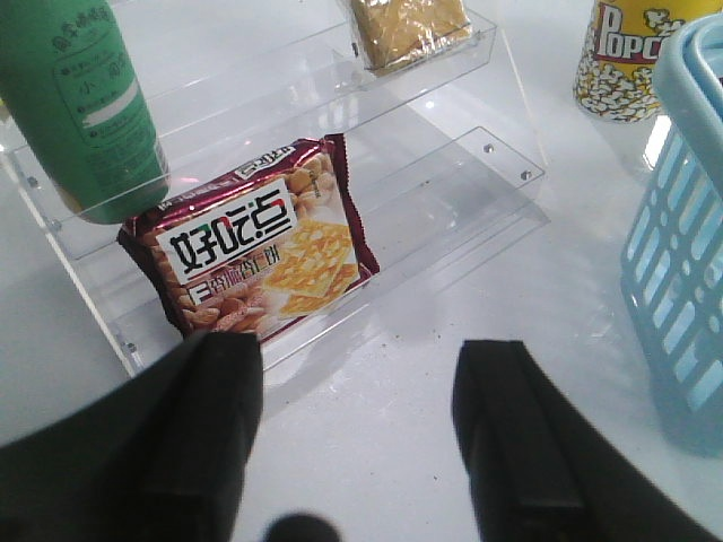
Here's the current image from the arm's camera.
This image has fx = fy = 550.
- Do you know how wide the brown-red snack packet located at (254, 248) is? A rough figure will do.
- about 5 inches
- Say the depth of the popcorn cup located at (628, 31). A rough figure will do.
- about 19 inches
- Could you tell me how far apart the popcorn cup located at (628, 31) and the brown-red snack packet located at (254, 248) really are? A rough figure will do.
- about 15 inches
